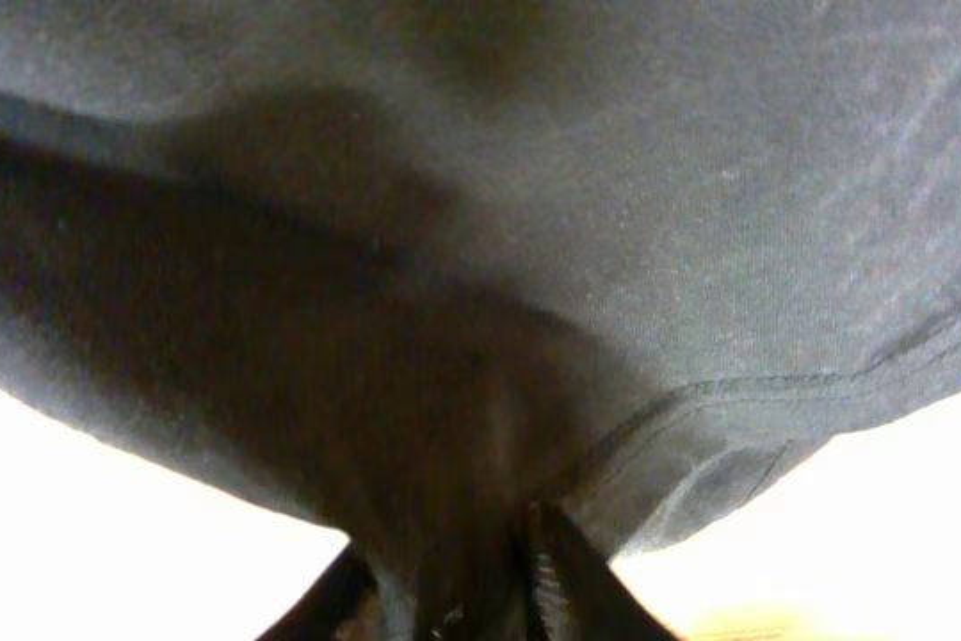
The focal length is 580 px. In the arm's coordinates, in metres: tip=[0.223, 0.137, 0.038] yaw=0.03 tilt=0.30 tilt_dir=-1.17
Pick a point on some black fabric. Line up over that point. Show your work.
Black fabric: at (442, 264)
Spot straight below the gripper: (446, 352)
Offset right in the picture ≈ 0.001 m
Offset up in the picture ≈ 0.019 m
Picture right, in the arm's axes = (cos(yaw), sin(yaw)) = (cos(0.03), sin(0.03)) = (1.000, 0.030)
Picture up, in the arm's axes = (-sin(yaw), cos(yaw)) = (-0.030, 1.000)
Move = offset right · picture right + offset up · picture up = 0.001 · (1.000, 0.030) + 0.019 · (-0.030, 1.000) = (0.000, 0.019) m
Goal = tip + move = (0.223, 0.137) + (0.000, 0.019) = (0.223, 0.156) m
Length of the move = √(0.000² + 0.019²) = 0.019 m
Lined up to begin with (within 0.02 m)? 0.019 < 0.02, so yes
